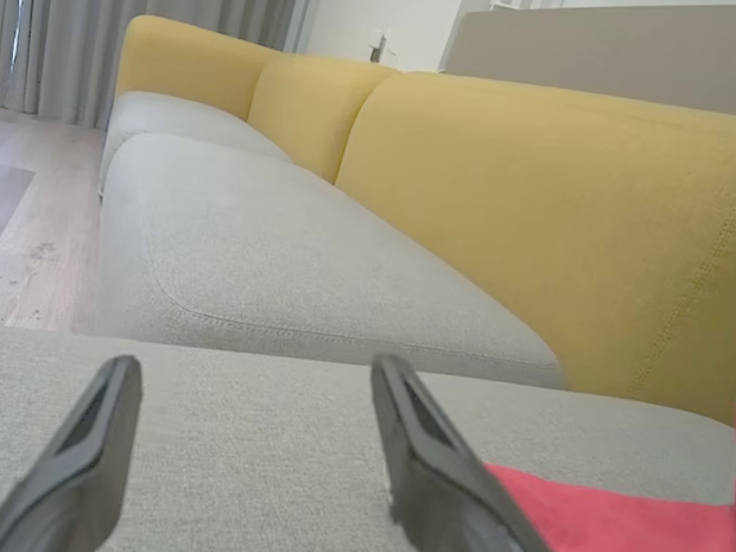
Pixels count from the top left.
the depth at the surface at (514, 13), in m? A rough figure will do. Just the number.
1.7
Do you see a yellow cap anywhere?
no
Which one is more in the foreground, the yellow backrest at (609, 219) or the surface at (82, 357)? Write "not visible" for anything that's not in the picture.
surface at (82, 357)
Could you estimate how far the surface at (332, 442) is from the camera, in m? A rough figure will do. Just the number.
0.3
